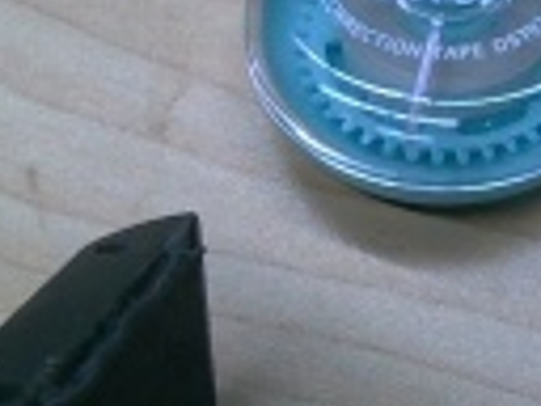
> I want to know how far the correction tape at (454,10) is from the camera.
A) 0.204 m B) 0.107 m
B
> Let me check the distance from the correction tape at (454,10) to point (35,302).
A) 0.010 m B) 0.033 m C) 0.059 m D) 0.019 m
C
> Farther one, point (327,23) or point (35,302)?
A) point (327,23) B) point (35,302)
A
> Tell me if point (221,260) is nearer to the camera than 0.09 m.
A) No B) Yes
A
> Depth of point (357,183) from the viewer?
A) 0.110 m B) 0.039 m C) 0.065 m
A
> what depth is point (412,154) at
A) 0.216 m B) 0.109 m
B
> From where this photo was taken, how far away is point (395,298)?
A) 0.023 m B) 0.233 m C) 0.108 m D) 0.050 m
C
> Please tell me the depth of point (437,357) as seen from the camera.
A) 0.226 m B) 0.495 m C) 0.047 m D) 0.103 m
D
